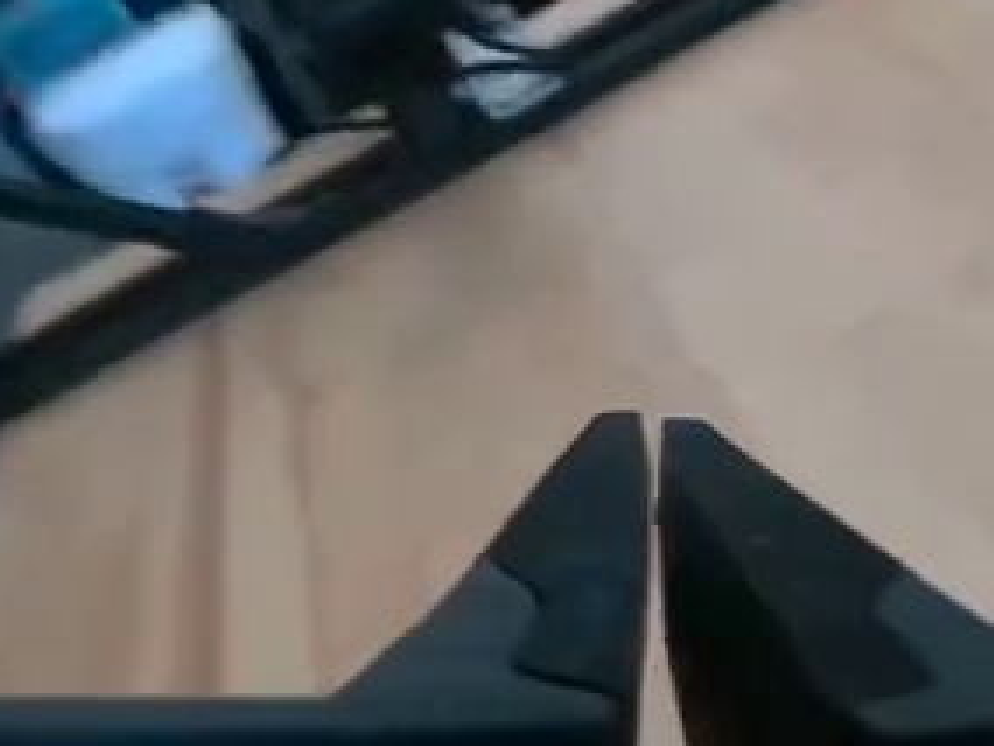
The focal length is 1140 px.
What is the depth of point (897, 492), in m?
0.393
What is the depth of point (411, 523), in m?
0.493
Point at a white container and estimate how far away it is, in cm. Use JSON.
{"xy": [152, 120], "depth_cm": 236.2}
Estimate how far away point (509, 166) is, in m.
0.717
